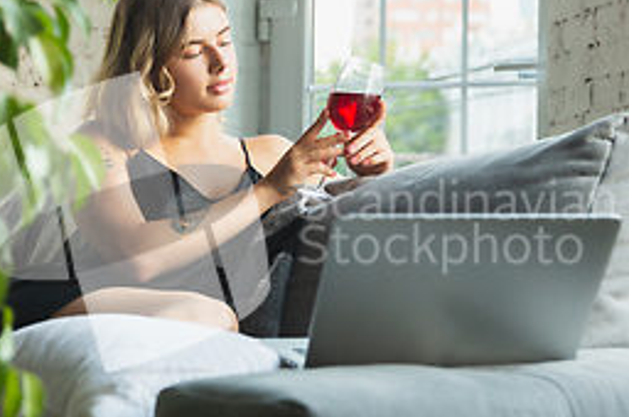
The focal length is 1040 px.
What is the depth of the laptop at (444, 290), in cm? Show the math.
Endpoints: (315, 290), (598, 290)
Actual size ≈ 27.9 cm
Apparent size = 598 - 315 = 283 px
Distance from the camera = focal length × actual size / apparent size = 1040 × 27.9 / 283 = 102.5 cm
